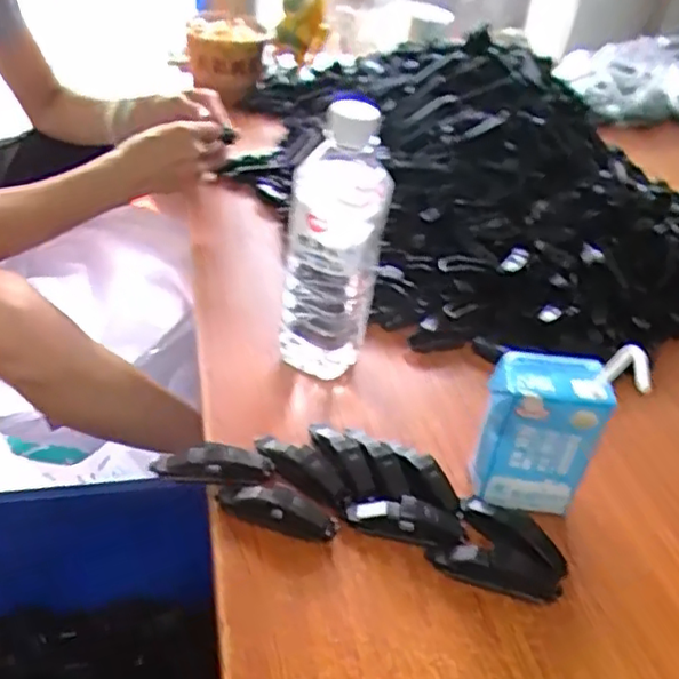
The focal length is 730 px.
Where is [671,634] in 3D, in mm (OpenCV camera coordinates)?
(201, 179, 440)

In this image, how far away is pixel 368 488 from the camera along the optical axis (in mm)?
496

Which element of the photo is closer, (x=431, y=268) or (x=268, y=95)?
(x=431, y=268)

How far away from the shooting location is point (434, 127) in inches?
32.92

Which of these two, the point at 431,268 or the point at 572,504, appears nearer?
the point at 572,504

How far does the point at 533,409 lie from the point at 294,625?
193 mm

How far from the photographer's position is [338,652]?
15.97 inches

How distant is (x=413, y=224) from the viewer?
0.741 m

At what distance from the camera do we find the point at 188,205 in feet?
2.591

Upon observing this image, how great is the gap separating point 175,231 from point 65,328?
0.427 m

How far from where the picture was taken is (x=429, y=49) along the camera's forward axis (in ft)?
3.353

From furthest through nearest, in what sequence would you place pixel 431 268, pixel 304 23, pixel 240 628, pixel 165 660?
pixel 304 23
pixel 165 660
pixel 431 268
pixel 240 628

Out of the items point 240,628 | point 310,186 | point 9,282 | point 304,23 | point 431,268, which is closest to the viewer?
point 240,628

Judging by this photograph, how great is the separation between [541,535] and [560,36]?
5.289ft

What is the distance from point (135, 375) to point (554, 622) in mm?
399

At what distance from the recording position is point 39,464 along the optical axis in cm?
102.7

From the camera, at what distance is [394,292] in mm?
671

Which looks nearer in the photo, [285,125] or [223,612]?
[223,612]

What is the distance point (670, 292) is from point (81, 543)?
2.273 ft

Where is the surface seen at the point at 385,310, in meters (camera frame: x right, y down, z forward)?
(0.042, -0.027, 0.663)

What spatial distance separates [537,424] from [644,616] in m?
0.133

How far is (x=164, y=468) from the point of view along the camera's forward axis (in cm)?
48.5

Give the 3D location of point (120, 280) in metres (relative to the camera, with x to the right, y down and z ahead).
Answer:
(-0.307, -0.082, 1.016)
